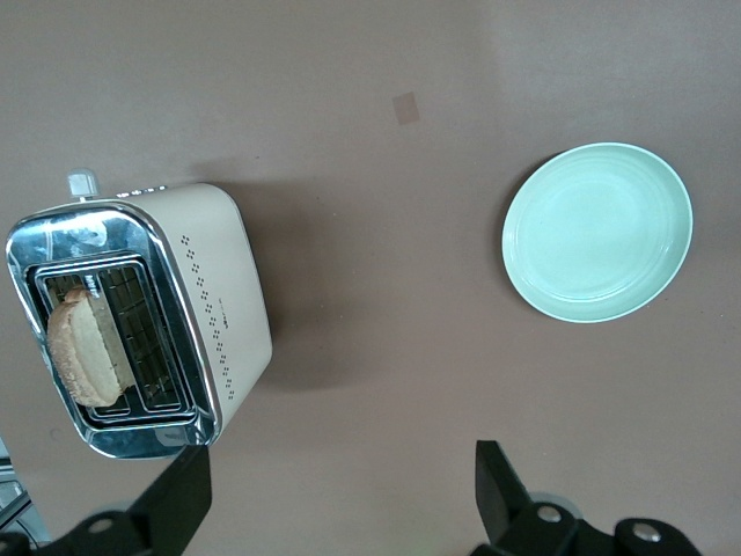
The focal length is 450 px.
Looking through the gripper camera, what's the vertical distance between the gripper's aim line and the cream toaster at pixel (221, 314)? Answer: In tool coordinates, the vertical delta from the gripper's pointing axis to the cream toaster at pixel (221, 314) is 0.7 centimeters up.
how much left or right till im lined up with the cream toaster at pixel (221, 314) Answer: Compared with the fingertips, the cream toaster at pixel (221, 314) sits off to the side by 13.9 centimeters left.
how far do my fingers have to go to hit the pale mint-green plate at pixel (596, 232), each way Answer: The fingertips will meet the pale mint-green plate at pixel (596, 232) after a gripper-frame move of 26.0 centimeters right, 8.9 centimeters up and 34.6 centimeters forward.
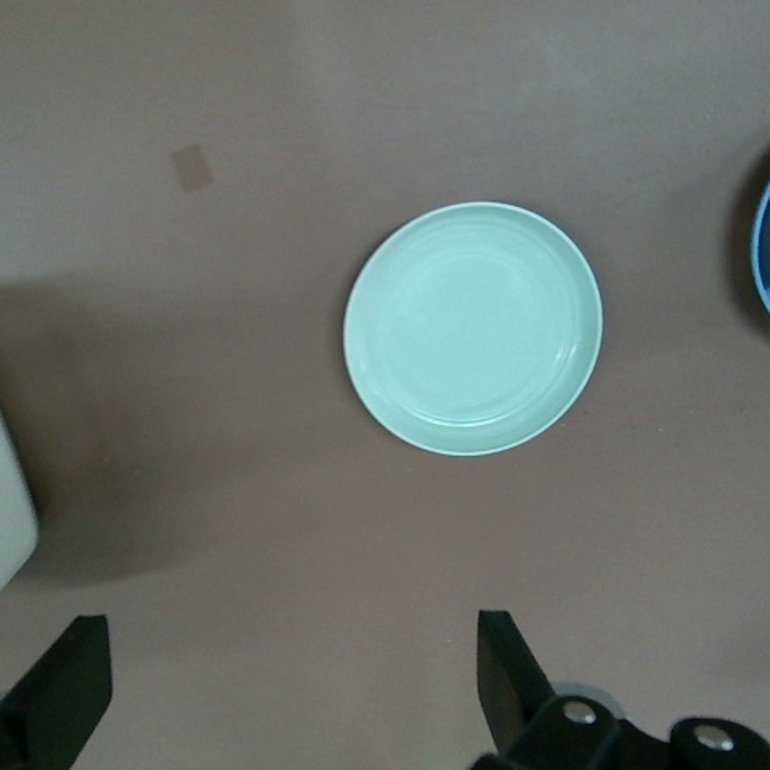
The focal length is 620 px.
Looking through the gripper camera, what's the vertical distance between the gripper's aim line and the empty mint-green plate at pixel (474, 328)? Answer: In tool coordinates, the vertical delta from the gripper's pointing axis to the empty mint-green plate is 8.4 centimeters up.
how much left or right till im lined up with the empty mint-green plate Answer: Compared with the fingertips, the empty mint-green plate sits off to the side by 11.9 centimeters right.
